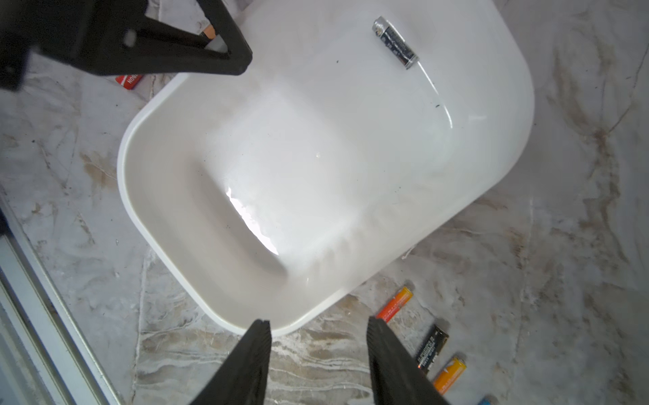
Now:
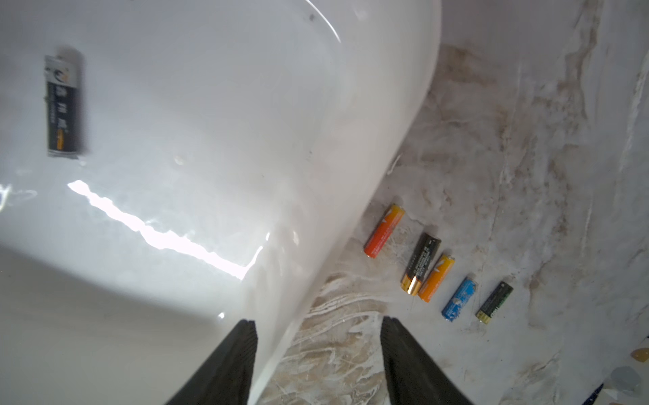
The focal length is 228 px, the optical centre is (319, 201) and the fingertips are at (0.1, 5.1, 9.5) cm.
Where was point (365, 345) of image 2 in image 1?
out of view
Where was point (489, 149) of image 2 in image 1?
[504, 263]
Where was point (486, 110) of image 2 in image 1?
[499, 229]
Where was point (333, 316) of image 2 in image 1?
[335, 377]
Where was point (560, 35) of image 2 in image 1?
[573, 182]
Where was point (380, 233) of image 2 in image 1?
[388, 307]
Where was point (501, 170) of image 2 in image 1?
[521, 287]
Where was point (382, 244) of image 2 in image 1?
[390, 318]
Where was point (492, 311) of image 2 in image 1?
out of view
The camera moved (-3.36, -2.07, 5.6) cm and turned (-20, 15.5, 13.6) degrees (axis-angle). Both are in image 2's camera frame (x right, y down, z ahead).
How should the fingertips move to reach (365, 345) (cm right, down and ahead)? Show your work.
Same point in image 1: out of view, so can't triangulate
Depth by eye ≈ 21.0 cm
Right of the camera ≈ 4.2 cm
Down from the camera ≈ 12.4 cm
Offset = (right, down, depth) - fingertips = (4.2, 12.4, 21.0) - (0.1, 5.1, 9.5) = (4.1, 7.3, 11.5) cm
Would closing now pinch that exact spot? no
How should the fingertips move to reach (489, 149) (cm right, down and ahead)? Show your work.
Same point in image 1: (504, 263)
Lens distortion: small
Without the rotation = (504, 263) rotated by (20, -15.5, -13.6) degrees = (417, 148)
Parallax in x = 417 - 489 = -72 px
Pixels from centre = 417 - 319 = 98 px
Depth = (focal length × move right - pixels from centre × move ahead) / parallax = (228 × (-3.36) - 98 × 5.6) / (-72) = (-766.08 - 548.8) / (-72) = -1314.88 / (-72) = 18.3 cm
Right of the camera ≈ 13.7 cm
Down from the camera ≈ -3.9 cm
Offset = (right, down, depth) - fingertips = (13.7, -3.9, 18.3) - (0.1, 5.1, 9.5) = (13.6, -9.0, 8.8) cm
Would closing now pinch that exact spot? no
